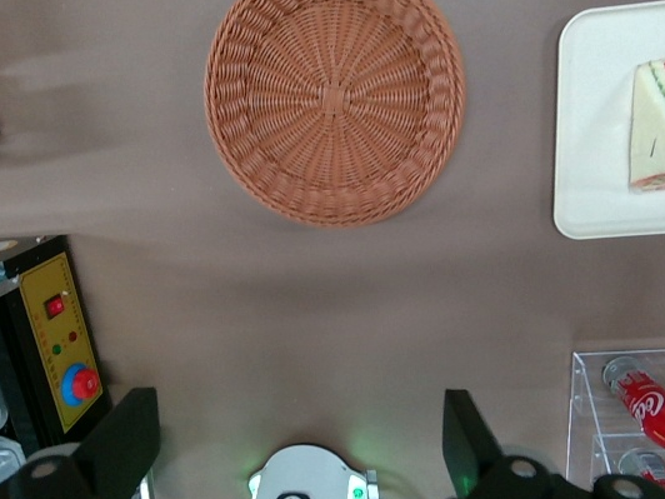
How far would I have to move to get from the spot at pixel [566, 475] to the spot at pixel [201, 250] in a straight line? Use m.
Straight line: 0.634 m.
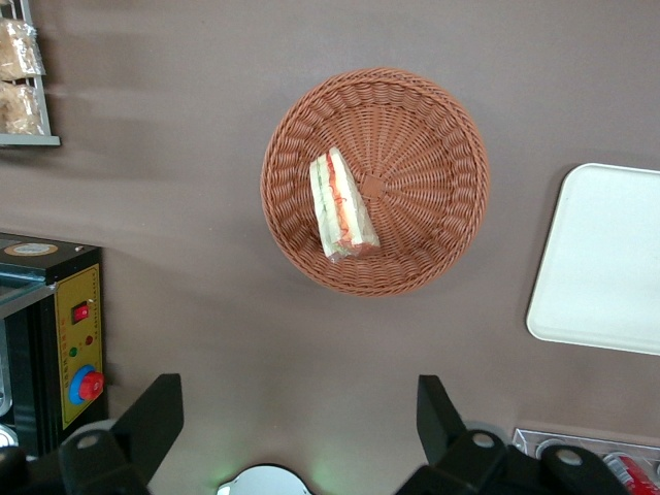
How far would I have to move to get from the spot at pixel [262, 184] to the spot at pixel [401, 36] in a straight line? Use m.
Straight line: 0.264 m.
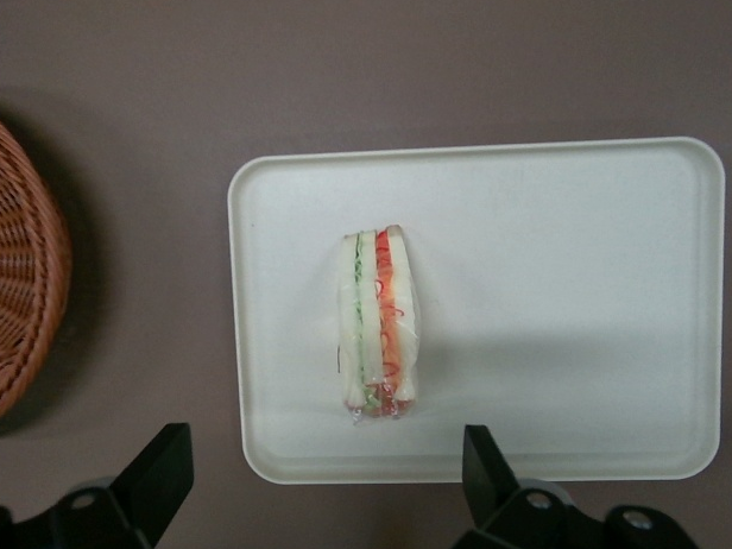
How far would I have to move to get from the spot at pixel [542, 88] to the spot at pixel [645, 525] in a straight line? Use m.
Straight line: 0.337 m.
